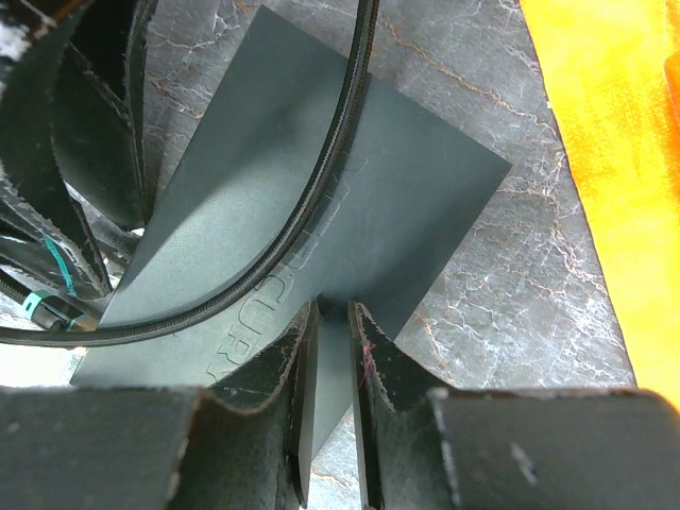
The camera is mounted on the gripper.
(1) Say whether the surface at (47, 220) is located less than 0.06 metres from the camera that shot this. Answer yes or no.
Solution: no
(2) What's the camera's distance to the surface at (241, 319)?
Solution: approx. 0.156 metres
(3) Find the depth of the surface at (546, 91).
Solution: approx. 0.158 metres
(4) What is the depth value of the surface at (417, 393)?
Solution: approx. 0.073 metres
(5) which of the surface at (119, 204) and the surface at (478, 353) does the camera see from farther away
Solution: the surface at (478, 353)
(6) Say the depth of the surface at (375, 83).
Solution: approx. 0.139 metres
(7) Kindly provide the distance between the surface at (417, 393) and the surface at (478, 353).
Solution: approx. 0.119 metres
